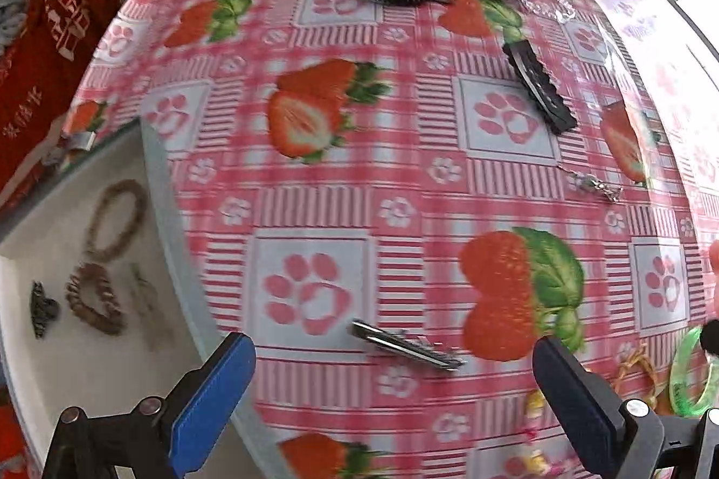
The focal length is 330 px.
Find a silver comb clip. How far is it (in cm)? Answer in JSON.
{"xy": [395, 342], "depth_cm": 16.8}
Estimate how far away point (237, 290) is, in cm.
17.3
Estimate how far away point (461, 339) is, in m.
0.174
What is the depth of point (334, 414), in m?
0.160
